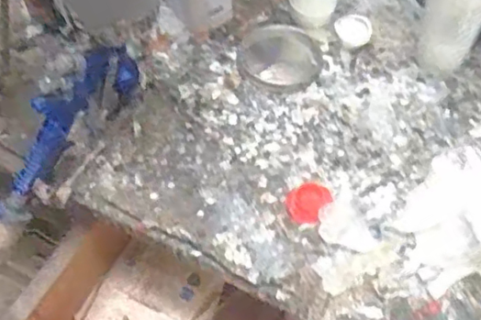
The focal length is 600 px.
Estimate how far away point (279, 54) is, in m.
0.69
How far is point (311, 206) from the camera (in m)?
0.59
